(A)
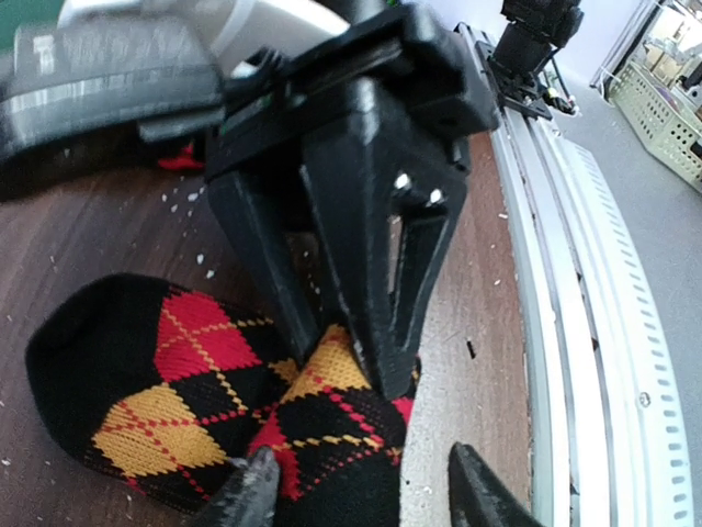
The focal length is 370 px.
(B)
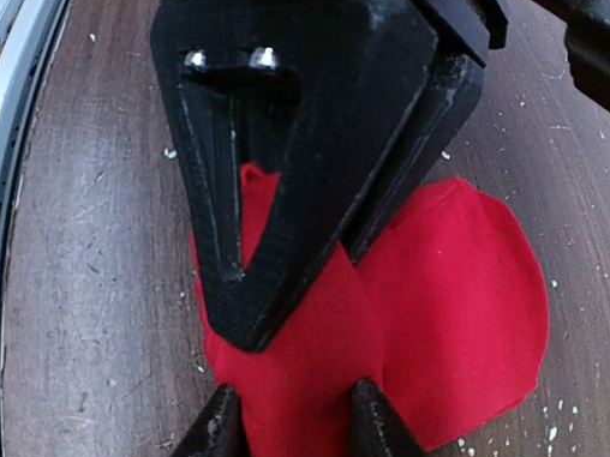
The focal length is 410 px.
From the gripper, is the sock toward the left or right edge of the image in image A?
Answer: Left
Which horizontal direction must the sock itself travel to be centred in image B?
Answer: Left
